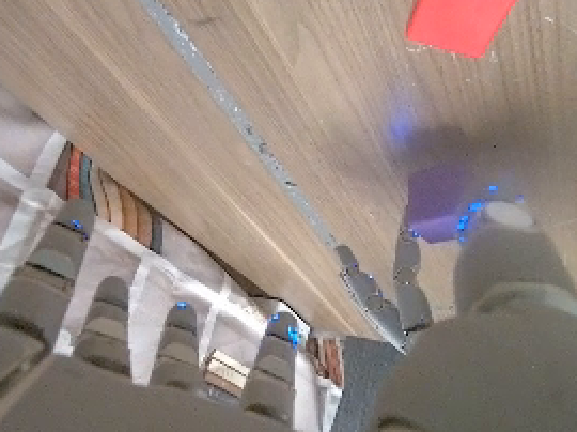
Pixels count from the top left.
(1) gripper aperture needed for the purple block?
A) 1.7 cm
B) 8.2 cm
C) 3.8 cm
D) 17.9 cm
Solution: C) 3.8 cm
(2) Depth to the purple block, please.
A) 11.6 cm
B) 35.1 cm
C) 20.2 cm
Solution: B) 35.1 cm
